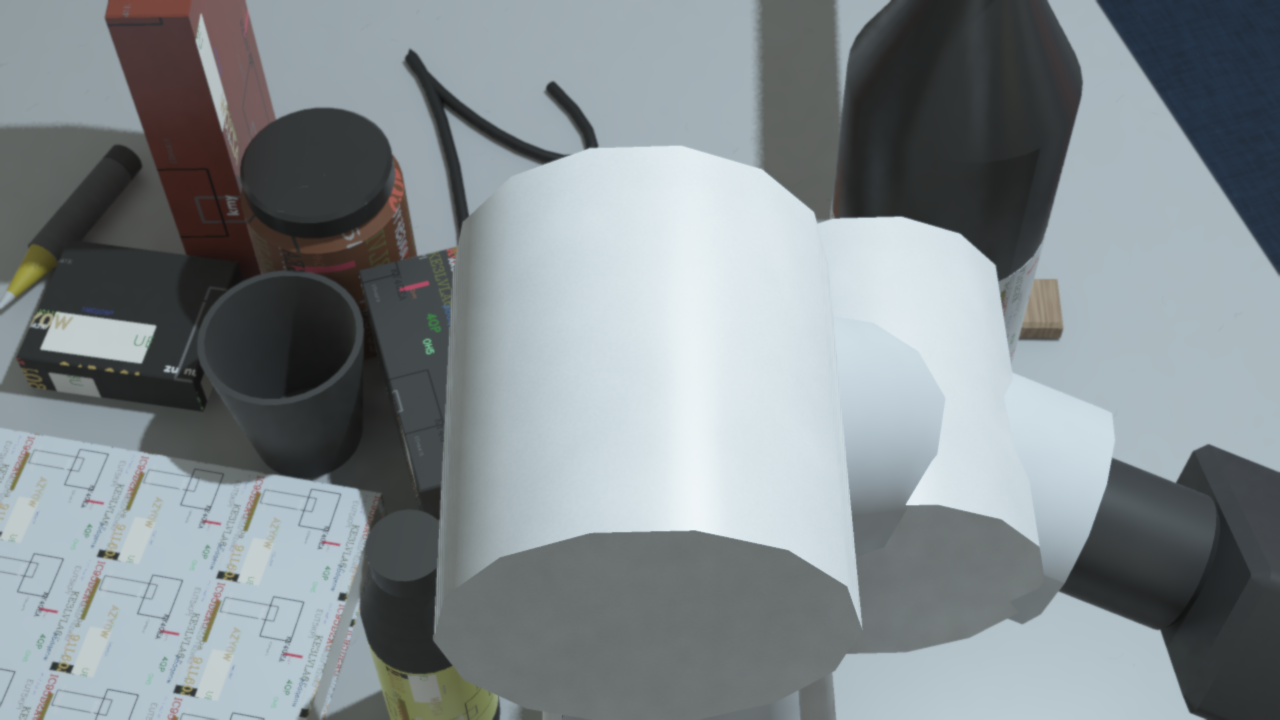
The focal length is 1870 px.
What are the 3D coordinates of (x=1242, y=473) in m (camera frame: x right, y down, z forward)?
(0.211, 0.040, 0.655)

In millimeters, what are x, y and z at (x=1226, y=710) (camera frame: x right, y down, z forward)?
(185, 110, 589)

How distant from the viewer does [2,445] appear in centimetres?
85.8

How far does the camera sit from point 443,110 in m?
0.999

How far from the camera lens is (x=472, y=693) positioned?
0.752 metres

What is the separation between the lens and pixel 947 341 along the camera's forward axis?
23.54 inches

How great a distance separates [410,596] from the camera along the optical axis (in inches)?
27.01

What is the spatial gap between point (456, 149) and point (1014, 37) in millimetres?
405

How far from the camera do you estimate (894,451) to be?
53.4 centimetres

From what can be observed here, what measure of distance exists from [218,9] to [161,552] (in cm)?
24.6

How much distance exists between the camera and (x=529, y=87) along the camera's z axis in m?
1.016

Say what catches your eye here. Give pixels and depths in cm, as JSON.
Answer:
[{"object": "jar", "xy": [326, 200], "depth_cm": 82.7}, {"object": "cup", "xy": [287, 358], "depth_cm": 88.2}]

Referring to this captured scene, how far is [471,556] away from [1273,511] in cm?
32.4

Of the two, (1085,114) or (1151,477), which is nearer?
(1151,477)

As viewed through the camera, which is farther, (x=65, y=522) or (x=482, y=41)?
(x=482, y=41)

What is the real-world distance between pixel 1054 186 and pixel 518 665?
13.85 inches

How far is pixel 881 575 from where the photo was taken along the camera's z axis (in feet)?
1.949

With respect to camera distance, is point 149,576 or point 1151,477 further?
point 149,576
